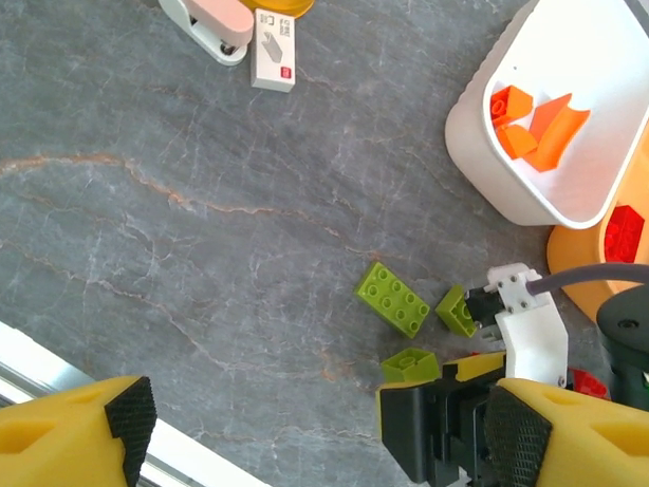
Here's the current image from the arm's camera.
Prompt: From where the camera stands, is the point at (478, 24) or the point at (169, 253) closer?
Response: the point at (169, 253)

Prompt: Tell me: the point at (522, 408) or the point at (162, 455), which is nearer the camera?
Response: the point at (522, 408)

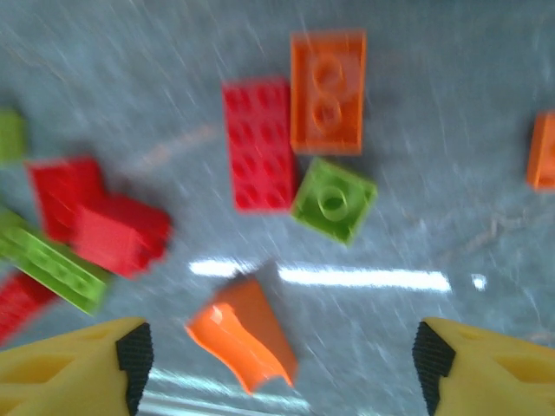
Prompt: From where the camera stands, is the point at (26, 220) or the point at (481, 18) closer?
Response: the point at (481, 18)

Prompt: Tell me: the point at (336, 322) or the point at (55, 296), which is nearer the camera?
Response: the point at (336, 322)

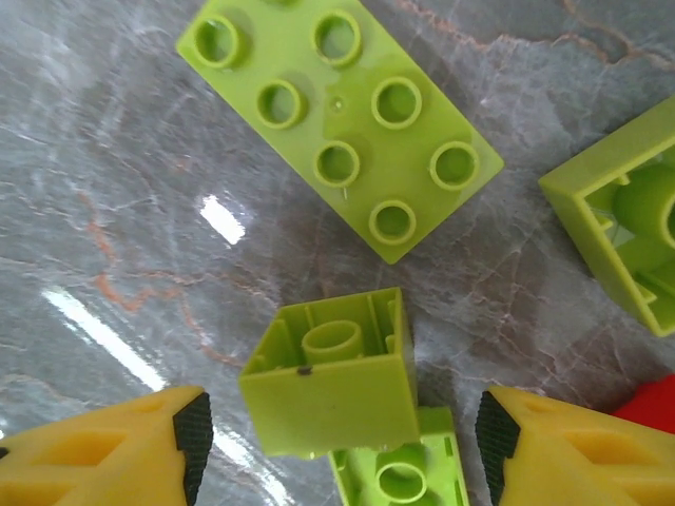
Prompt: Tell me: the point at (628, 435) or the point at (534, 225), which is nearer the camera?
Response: the point at (628, 435)

